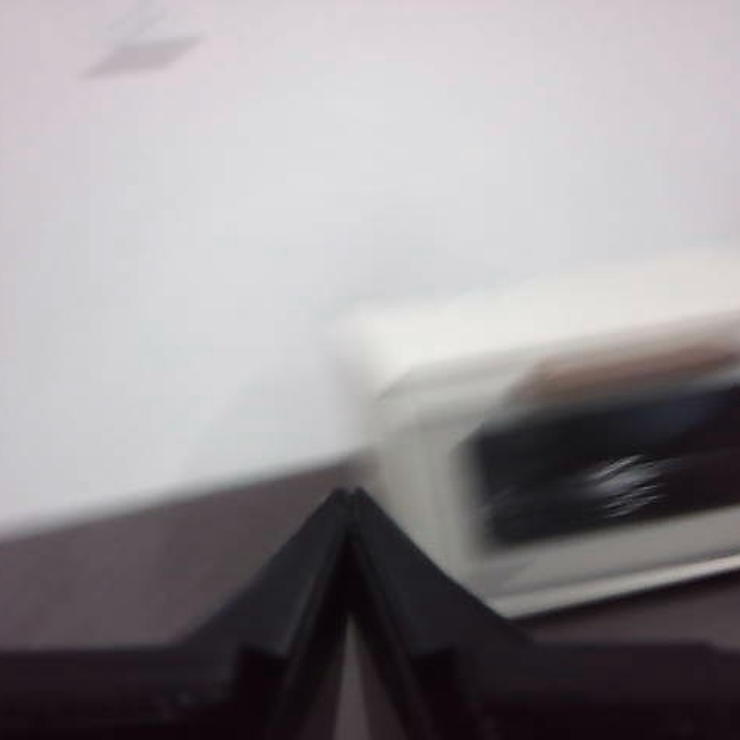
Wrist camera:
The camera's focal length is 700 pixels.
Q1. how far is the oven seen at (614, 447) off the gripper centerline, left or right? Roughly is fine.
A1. 17 cm right

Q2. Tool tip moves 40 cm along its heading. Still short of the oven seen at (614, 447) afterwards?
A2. no

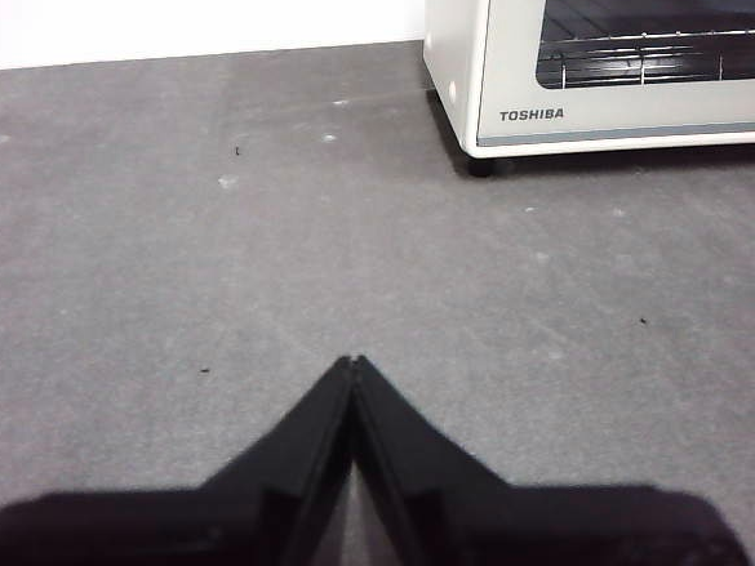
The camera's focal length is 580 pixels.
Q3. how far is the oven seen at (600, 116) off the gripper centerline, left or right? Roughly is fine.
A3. 16 cm right

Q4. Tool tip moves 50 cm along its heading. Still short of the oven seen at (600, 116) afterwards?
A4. no

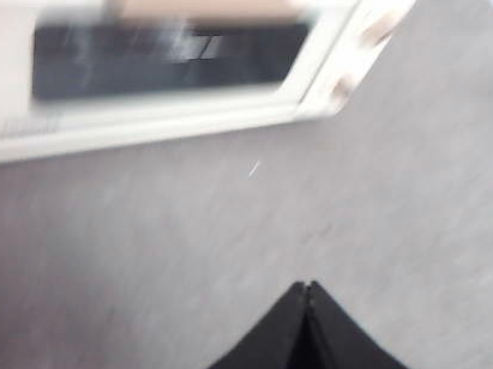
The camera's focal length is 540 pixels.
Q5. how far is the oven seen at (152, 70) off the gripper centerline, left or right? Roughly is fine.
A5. 12 cm left

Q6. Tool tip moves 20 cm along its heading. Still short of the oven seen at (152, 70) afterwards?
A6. yes

